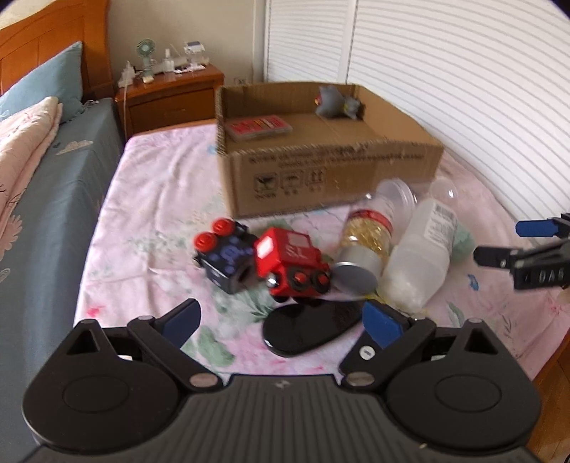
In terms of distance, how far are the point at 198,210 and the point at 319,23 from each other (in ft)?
3.127

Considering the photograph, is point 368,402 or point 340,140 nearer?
point 368,402

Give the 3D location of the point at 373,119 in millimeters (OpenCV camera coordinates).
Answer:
(151, -199, 390)

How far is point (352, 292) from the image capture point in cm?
20.5

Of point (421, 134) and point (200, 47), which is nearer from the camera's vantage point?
point (421, 134)

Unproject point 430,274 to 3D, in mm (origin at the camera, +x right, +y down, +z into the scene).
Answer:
(106, 25, 167)

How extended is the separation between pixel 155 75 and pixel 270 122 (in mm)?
1030

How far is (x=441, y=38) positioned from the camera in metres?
0.384

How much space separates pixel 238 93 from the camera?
0.379 m

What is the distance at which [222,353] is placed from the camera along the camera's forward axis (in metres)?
0.175

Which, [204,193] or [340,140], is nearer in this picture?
[204,193]

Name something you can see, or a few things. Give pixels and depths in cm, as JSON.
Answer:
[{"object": "red toy train", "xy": [290, 263], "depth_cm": 18.3}]

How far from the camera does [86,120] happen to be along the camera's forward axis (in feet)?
2.307

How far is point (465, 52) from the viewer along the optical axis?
1.153 feet

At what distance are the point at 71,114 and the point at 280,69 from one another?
101.4 cm

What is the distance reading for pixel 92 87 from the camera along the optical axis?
821mm

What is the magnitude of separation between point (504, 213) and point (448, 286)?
21.4cm

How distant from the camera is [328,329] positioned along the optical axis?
18.0 centimetres
